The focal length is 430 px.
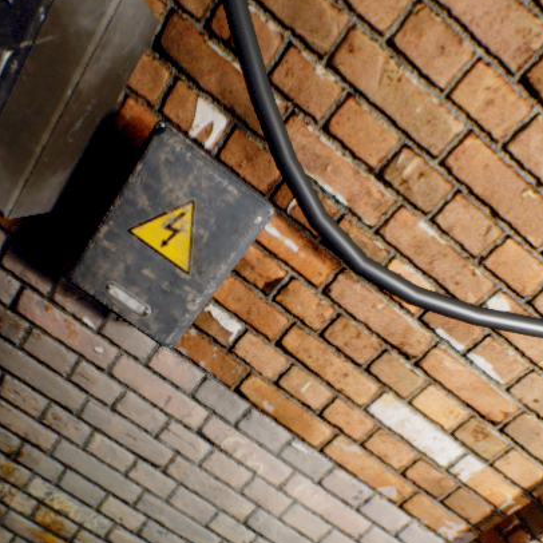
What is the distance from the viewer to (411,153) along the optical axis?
988 millimetres

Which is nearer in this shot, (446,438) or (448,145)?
(448,145)

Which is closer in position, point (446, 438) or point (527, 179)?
point (527, 179)

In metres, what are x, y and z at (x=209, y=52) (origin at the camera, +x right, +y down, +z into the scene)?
(-0.13, -0.44, 0.95)

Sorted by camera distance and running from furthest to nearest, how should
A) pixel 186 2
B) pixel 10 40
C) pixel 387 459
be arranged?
pixel 387 459 > pixel 186 2 > pixel 10 40

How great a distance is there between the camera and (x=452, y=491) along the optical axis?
1229mm

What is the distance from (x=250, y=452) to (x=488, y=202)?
886mm

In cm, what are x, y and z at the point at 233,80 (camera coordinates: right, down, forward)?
(-8, -39, 97)

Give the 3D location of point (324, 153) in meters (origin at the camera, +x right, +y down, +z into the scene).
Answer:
(0.11, -0.25, 1.00)

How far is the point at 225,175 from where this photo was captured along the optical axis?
2.91 feet

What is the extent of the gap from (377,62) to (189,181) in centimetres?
44

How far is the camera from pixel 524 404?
1149 millimetres

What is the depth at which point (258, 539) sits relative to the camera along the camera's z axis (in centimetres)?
129

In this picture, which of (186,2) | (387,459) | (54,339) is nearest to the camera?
(186,2)

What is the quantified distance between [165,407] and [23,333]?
1.47 ft

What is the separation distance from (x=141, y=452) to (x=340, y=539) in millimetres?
694

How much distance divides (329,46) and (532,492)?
1286mm

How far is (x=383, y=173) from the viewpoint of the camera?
3.29 feet

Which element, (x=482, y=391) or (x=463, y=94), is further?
(x=482, y=391)

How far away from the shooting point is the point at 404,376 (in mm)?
1139

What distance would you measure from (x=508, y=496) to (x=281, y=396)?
0.73m

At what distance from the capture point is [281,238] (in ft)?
3.46

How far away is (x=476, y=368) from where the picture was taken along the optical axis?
1127 millimetres
